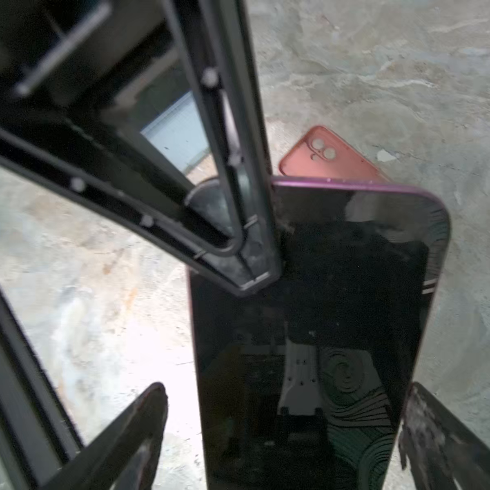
- Figure out whether the phone at pixel (321, 155) lies left or right of the hand.
= right
- In the camera's picture, would you move the gripper up or down to point at the phone at pixel (321, 155)?
= up
- For this image, determine the depth of the phone at pixel (321, 155). Measure in metres. Number only.
= 0.312
